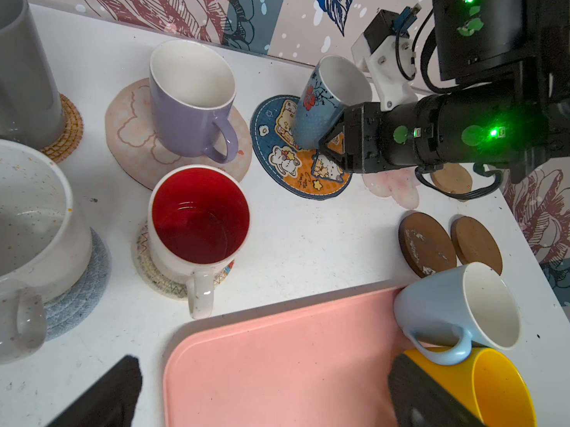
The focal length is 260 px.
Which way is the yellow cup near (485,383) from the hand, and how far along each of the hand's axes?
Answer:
235 millimetres right, then 183 millimetres down, then 109 millimetres forward
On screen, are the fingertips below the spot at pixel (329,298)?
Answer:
Yes
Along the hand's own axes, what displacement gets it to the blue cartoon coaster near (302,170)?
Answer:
58 millimetres right, then 28 millimetres down, then 313 millimetres forward
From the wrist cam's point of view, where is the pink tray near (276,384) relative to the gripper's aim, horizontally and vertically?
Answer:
13 millimetres right, then 172 millimetres down
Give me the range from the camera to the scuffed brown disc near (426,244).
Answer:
Roughly 413 millimetres
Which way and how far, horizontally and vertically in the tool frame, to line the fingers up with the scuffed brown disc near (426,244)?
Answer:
258 millimetres right, then 135 millimetres down
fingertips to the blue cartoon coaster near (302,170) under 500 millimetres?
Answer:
Yes
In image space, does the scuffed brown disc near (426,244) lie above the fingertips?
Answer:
Yes
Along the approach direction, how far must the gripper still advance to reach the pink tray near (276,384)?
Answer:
Roughly 101 millimetres
